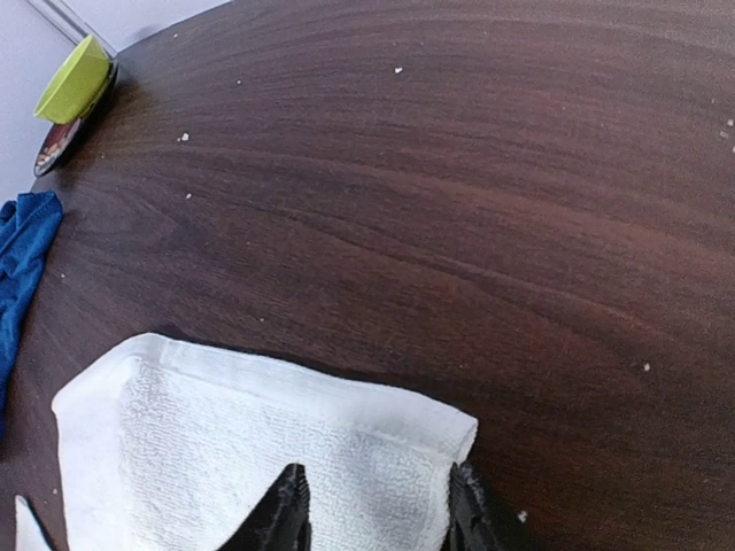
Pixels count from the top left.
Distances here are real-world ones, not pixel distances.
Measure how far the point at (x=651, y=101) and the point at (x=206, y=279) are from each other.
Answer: 0.195 m
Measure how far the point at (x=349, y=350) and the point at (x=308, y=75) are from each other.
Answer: 0.148 m
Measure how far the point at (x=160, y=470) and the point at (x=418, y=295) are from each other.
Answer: 0.120 m
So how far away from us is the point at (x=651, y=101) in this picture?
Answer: 0.111 m
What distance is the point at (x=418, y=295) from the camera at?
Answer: 0.119 m
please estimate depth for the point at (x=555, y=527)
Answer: 0.080 m
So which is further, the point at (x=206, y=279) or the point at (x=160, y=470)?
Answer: the point at (x=206, y=279)
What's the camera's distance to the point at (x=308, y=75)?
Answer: 0.187 m
